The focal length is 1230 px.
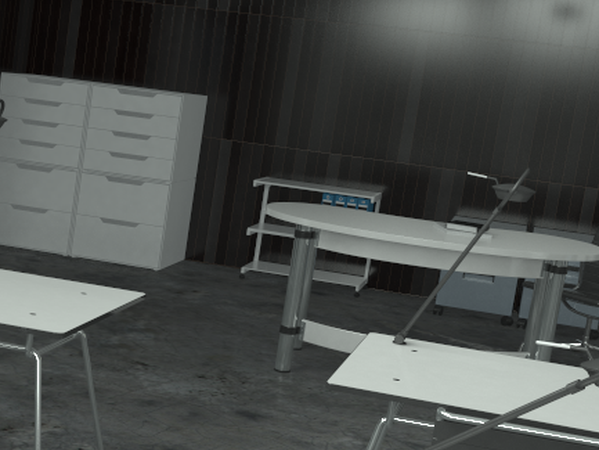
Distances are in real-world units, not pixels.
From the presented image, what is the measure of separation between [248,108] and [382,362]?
5.32 metres

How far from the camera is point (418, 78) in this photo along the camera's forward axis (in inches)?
323

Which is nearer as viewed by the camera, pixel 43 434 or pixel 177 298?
pixel 43 434

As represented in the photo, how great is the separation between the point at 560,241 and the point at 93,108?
3434 millimetres

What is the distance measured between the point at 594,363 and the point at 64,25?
7287mm

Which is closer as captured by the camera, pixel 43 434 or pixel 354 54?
pixel 43 434

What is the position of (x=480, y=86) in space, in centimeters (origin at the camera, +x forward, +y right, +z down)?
(812, 118, -91)

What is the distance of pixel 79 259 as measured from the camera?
8099 mm

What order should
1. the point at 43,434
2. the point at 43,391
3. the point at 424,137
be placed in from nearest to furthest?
the point at 43,434, the point at 43,391, the point at 424,137

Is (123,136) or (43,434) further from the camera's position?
(123,136)

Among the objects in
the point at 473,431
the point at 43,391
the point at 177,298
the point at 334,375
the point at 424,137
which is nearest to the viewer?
the point at 473,431

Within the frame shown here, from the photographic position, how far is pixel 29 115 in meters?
8.11

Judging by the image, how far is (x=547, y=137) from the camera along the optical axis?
807 cm

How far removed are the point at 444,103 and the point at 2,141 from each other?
297 centimetres

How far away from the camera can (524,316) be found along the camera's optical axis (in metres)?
7.66

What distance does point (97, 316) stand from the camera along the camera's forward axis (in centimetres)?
336

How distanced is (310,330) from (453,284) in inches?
87.2

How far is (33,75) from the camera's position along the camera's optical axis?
330 inches

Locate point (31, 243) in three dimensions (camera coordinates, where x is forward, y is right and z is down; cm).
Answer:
(821, -182, 12)

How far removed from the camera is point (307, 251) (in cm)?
567

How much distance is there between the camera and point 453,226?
5.73 m

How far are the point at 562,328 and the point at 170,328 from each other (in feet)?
9.06

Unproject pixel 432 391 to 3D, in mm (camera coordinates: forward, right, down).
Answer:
(3022, 322, 404)
